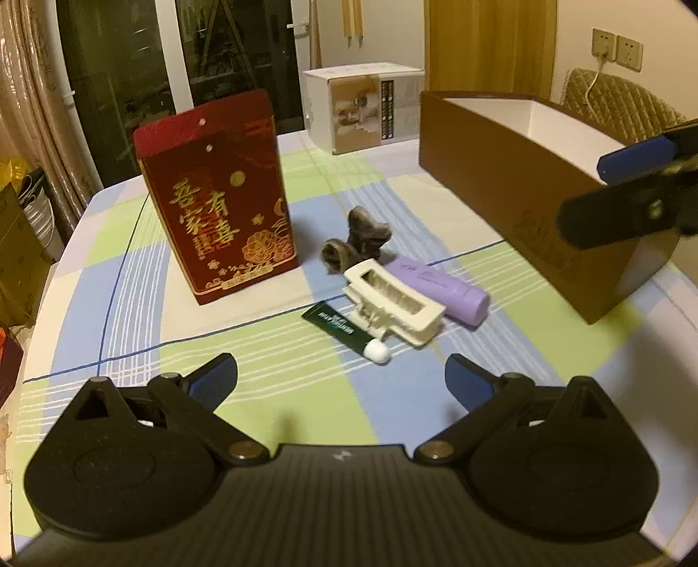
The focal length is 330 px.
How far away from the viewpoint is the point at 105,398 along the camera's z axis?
6.9cm

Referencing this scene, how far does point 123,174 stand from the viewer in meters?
1.447

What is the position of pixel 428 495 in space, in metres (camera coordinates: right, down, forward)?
(0.015, 0.038, 0.047)

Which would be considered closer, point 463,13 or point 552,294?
point 552,294

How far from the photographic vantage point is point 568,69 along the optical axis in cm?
65.4

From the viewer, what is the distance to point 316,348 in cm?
24.8

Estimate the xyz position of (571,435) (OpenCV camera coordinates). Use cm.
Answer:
(5.2, 3.6, 5.4)

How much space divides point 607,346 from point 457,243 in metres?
0.189

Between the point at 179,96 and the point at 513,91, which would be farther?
the point at 179,96

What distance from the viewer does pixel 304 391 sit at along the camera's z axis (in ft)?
0.723

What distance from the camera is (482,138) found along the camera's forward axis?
1.016ft

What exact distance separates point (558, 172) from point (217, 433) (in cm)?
29.6

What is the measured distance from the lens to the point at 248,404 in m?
0.213

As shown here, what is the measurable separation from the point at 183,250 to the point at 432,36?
27.35 inches

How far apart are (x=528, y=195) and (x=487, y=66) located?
634 millimetres

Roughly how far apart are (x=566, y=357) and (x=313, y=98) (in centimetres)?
51.5

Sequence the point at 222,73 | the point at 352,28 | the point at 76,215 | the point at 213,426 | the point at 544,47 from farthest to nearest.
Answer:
the point at 222,73
the point at 76,215
the point at 352,28
the point at 544,47
the point at 213,426

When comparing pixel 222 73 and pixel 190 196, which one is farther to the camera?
pixel 222 73

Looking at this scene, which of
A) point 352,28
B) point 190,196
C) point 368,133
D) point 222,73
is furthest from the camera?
point 222,73

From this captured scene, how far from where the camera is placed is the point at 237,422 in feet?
0.661

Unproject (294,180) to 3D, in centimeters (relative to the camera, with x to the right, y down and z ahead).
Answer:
(-6.9, -14.0, 45.2)

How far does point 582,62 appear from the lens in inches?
23.38

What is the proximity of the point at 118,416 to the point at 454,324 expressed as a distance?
24.1 cm
